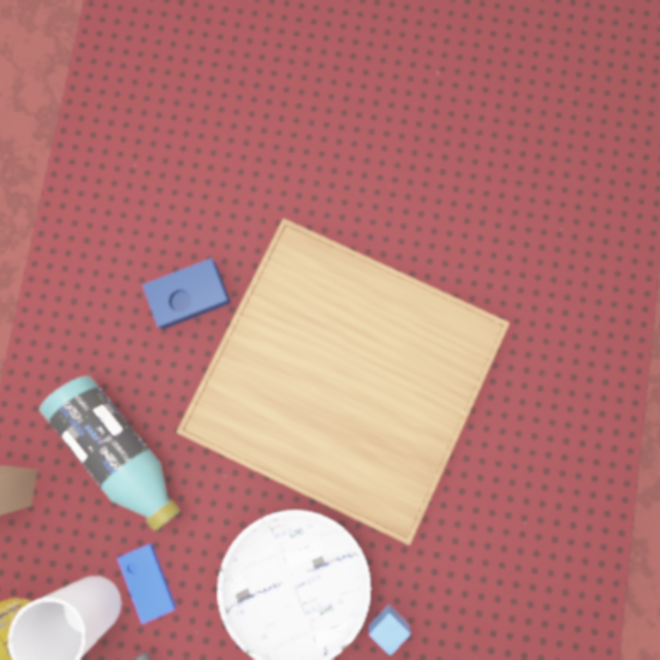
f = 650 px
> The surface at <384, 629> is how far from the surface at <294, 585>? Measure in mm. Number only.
100
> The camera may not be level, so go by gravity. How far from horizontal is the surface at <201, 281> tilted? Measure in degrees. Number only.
0
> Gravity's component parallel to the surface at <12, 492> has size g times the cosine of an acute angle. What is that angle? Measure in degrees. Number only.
0
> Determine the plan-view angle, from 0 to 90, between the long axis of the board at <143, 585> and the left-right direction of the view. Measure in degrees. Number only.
67
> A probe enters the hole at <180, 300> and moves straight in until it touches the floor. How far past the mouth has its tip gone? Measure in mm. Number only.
10
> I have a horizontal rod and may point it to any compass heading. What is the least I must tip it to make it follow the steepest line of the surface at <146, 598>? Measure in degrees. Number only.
0
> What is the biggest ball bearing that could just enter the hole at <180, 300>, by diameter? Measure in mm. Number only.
24
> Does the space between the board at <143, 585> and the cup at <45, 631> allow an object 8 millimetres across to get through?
Yes.
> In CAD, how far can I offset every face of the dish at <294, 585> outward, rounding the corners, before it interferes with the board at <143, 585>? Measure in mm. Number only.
53
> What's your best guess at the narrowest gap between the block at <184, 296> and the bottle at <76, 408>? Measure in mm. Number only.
83
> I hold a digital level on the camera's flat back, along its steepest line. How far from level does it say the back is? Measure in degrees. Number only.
8
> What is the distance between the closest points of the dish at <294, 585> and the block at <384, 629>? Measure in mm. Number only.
11
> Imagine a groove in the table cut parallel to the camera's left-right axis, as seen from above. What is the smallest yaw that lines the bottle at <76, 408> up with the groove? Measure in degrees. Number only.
50
